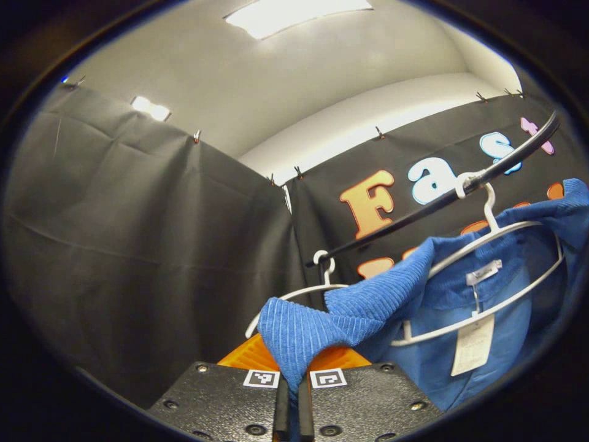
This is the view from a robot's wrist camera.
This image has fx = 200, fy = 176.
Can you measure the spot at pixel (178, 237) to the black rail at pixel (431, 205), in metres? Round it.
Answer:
0.61 metres
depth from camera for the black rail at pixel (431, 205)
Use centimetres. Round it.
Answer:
23 centimetres
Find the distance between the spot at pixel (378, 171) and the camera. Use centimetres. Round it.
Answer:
83 centimetres
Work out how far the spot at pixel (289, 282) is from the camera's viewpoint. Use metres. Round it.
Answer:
0.82 metres
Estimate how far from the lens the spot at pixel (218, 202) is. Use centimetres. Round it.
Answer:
71 centimetres
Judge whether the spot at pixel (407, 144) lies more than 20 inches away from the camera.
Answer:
yes
